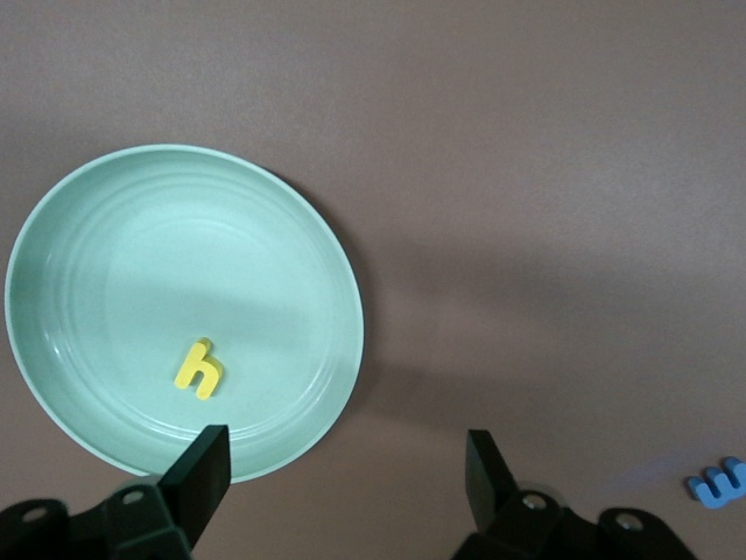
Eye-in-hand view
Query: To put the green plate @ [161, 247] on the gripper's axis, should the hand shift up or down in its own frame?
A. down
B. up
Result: B
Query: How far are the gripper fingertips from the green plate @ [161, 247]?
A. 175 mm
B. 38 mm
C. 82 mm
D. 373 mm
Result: A
